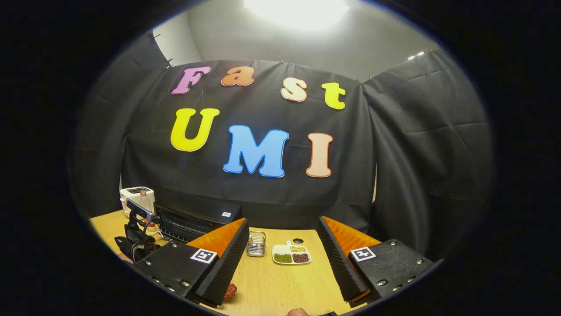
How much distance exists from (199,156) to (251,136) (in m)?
0.330

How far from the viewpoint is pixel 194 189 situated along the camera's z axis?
0.677m

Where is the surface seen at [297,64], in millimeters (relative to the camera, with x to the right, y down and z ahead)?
(125, -859, 841)

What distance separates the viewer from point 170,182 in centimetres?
65.4

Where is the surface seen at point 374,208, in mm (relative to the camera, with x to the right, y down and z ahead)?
(590, 340, 697)

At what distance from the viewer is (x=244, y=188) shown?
72.0 centimetres

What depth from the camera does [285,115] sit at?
78.0 centimetres

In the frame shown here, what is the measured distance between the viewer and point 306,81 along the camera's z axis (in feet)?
2.724

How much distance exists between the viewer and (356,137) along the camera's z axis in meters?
0.818

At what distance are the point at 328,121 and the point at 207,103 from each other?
2.537 ft

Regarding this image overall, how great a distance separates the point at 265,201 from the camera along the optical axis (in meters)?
0.727

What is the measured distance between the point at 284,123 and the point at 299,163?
10.73 inches

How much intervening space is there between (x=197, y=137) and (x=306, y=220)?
2.745ft

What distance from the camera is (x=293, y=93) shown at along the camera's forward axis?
801 mm

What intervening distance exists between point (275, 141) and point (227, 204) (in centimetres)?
44.4

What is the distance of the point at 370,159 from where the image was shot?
0.775 m

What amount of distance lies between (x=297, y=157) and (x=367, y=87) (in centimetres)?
94.0

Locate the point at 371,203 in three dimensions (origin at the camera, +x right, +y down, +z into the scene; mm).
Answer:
(578, 313, 737)
